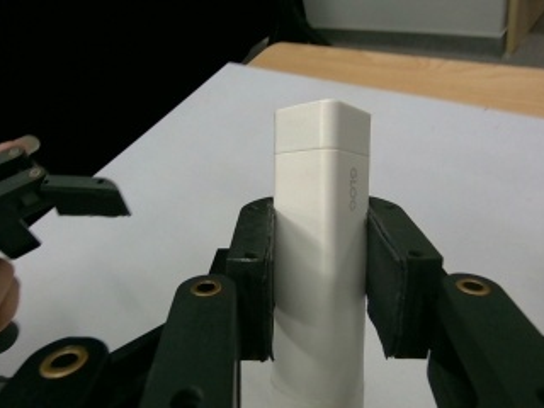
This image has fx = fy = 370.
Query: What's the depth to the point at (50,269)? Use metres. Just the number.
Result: 0.427
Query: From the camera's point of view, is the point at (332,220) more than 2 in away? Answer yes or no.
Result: Yes.
